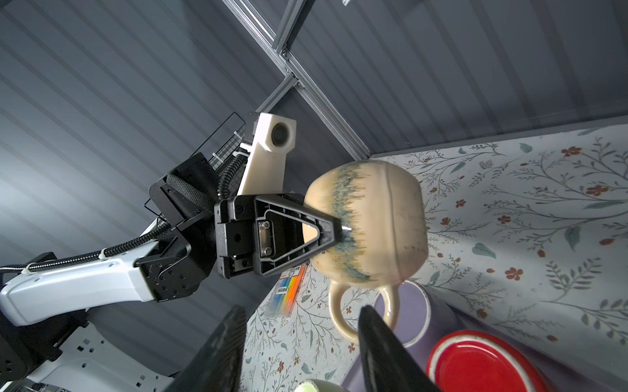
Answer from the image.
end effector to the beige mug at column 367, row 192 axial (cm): 7.4
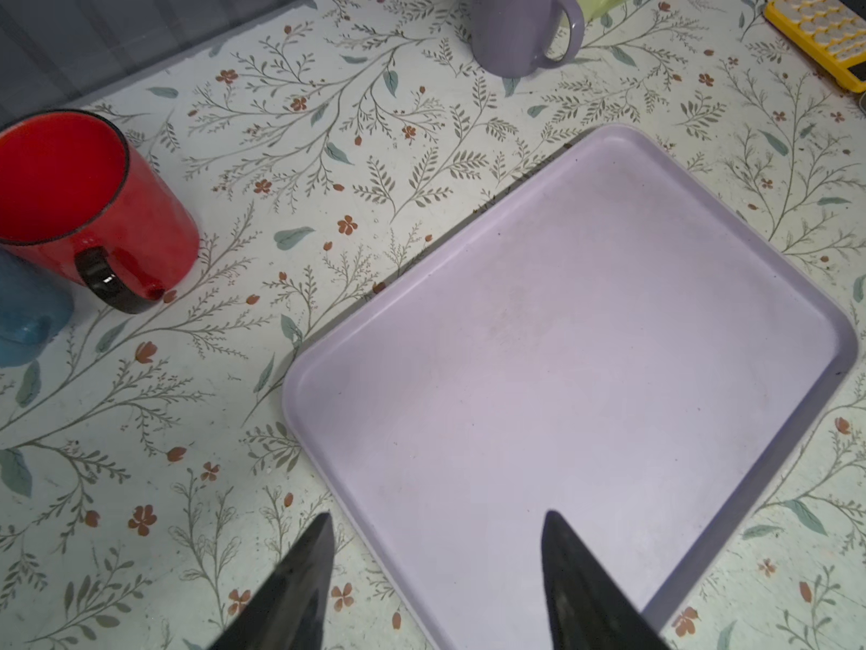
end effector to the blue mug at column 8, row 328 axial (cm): 14.3
